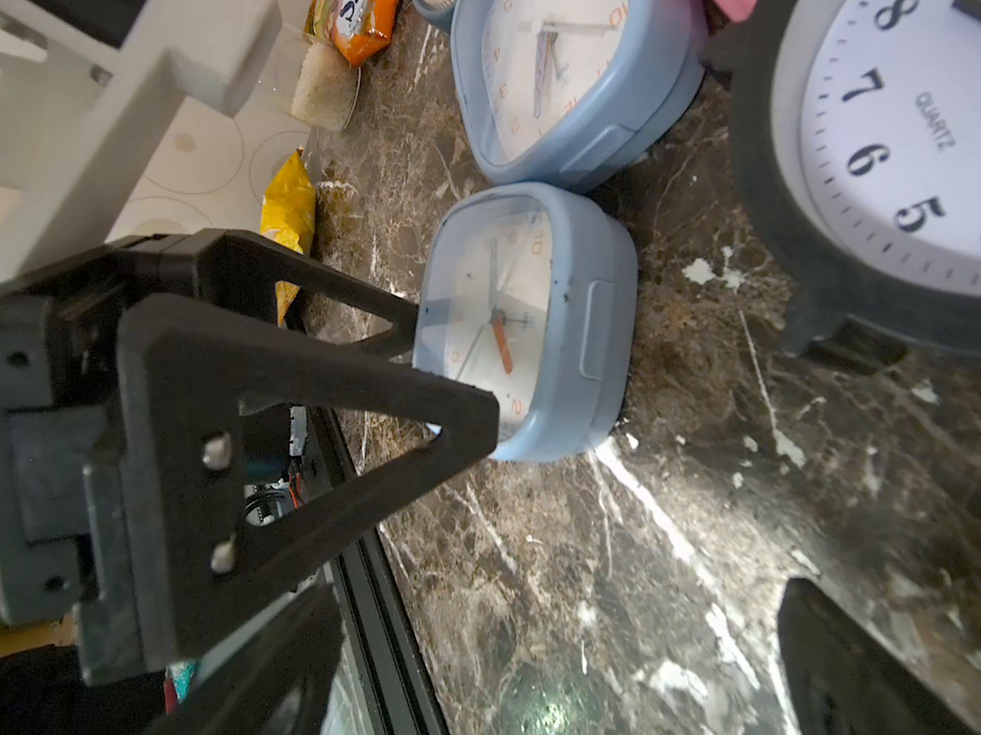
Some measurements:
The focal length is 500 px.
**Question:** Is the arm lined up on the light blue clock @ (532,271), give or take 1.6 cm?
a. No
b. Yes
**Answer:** a

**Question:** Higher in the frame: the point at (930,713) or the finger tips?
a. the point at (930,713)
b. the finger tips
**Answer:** b

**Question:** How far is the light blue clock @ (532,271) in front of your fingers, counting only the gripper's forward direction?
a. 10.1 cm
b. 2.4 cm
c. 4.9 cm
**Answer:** a

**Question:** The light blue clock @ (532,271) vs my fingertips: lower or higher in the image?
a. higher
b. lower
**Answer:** a

